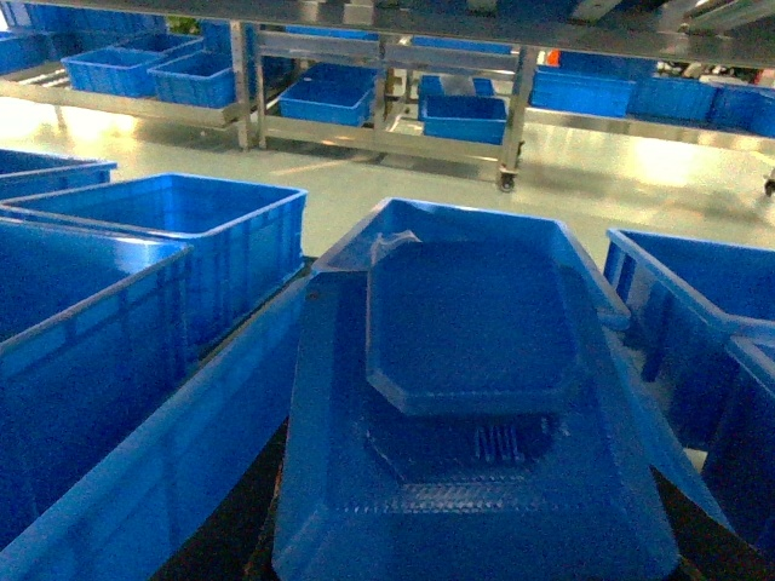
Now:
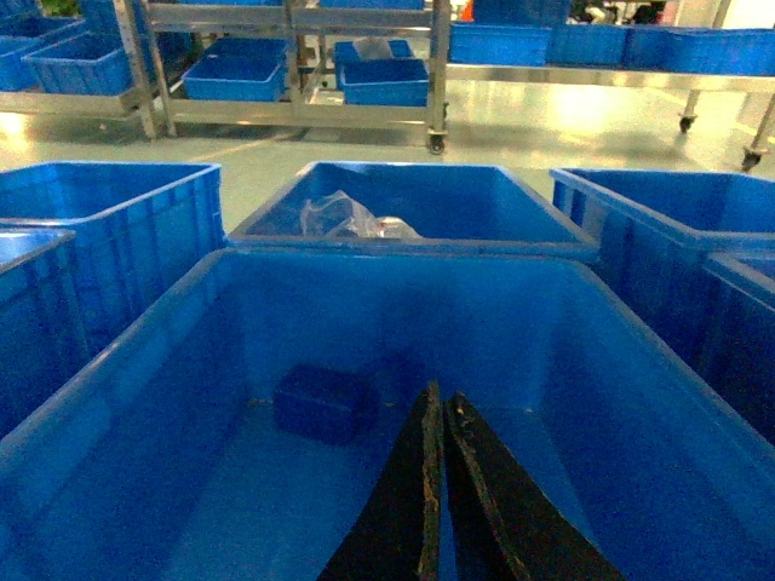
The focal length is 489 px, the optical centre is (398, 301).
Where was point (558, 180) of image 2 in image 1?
[613, 242]
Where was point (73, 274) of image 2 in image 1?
[186, 279]
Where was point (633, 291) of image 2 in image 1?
[666, 357]
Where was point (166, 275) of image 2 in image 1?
[251, 284]
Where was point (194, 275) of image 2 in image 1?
[286, 297]
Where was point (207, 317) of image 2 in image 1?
[291, 332]
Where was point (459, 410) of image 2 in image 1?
on the gripper
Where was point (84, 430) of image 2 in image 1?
[207, 408]
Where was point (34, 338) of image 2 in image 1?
[154, 328]
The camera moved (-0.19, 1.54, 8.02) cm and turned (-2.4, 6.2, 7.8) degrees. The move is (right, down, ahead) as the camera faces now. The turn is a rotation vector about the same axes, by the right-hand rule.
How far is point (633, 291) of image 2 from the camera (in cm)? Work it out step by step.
In image 1: (666, 357)
Lens distortion: small
Corrected for the turn = (666, 357) rotated by (2.4, -6.2, -7.8) degrees = (604, 303)
Shift in x = 604 - 633 = -29 px
Pixels from centre = 604 - 398 = 206 px
Depth = (focal length * move right - pixels from centre * move ahead) / shift = (489 * (-0.19) - 206 * 8.02) / (-29) = (-92.91 - 1652.12) / (-29) = -1745.03 / (-29) = 60.2 cm
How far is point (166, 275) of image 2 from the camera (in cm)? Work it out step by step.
In image 1: (251, 284)
Lens distortion: small
Corrected for the turn = (251, 284) rotated by (2.4, -6.2, -7.8) degrees = (189, 287)
Shift in x = 189 - 166 = 23 px
Pixels from centre = 189 - 398 = -209 px
Depth = (focal length * move right - pixels from centre * move ahead) / shift = (489 * (-0.19) - (-209) * 8.02) / 23 = (-92.91 - (-1676.18)) / 23 = 1583.27 / 23 = 68.8 cm
